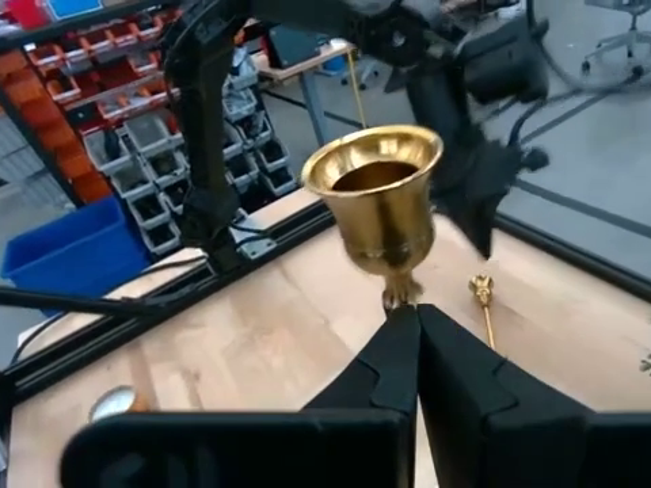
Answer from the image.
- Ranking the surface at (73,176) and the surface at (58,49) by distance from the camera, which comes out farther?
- The surface at (73,176).
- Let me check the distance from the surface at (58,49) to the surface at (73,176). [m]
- 0.773 m.
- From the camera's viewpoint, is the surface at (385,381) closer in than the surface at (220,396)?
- Yes.
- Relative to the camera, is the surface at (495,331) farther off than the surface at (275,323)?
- No.
